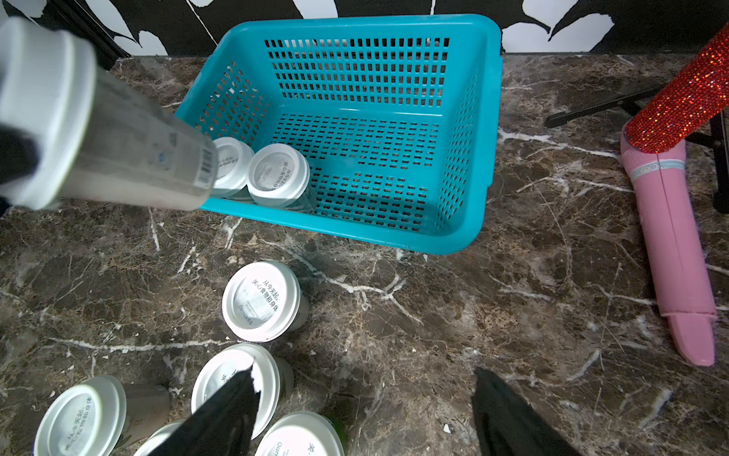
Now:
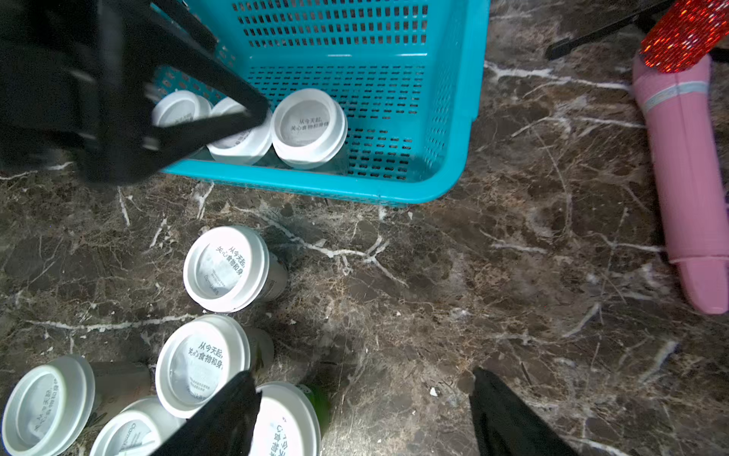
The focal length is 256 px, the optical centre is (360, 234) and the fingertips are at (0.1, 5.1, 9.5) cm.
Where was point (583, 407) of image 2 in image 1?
[588, 450]
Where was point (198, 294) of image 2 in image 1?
[235, 324]
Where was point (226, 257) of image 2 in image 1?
[260, 289]
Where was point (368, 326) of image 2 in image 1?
[385, 361]
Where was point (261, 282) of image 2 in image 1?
[293, 315]
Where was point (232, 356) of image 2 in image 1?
[265, 385]
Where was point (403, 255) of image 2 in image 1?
[419, 294]
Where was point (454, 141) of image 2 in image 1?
[472, 202]
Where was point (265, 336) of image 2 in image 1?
[287, 366]
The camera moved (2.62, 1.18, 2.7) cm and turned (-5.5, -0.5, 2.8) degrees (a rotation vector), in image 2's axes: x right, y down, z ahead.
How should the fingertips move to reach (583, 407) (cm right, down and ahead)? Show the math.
Same point in image 1: (588, 450)
Lens distortion: small
Without the rotation = (588, 450) rotated by (5.5, 0.5, -2.8) degrees = (585, 402)
Parallax in y = 402 - 407 = -5 px, too small to triangulate
Estimated depth ~ 20.5 cm
Right of the camera ~ 18.0 cm
Down from the camera ~ 13.0 cm
Offset = (right, down, depth) - fingertips = (18.0, 13.0, 20.5) - (0.1, 5.1, 9.5) = (17.9, 7.9, 11.0) cm
Between the fingers? no
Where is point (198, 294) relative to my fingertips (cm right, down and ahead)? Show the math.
Same point in image 1: (235, 324)
Lens distortion: small
Without the rotation = (235, 324) rotated by (5.5, 0.5, -2.8) degrees = (245, 303)
Parallax in x = 245 - 198 = 47 px
Pixels from centre = 245 - 360 = -115 px
Depth = (focal length * move right - pixels from centre * move ahead) / parallax = (256 * 2.62 - (-115) * 2.7) / 47 = (670.72 - (-310.5)) / 47 = 981.22 / 47 = 20.9 cm
Right of the camera ~ -13.3 cm
Down from the camera ~ 4.6 cm
Offset = (right, down, depth) - fingertips = (-13.3, 4.6, 20.9) - (0.1, 5.1, 9.5) = (-13.4, -0.5, 11.4) cm
Between the fingers? no
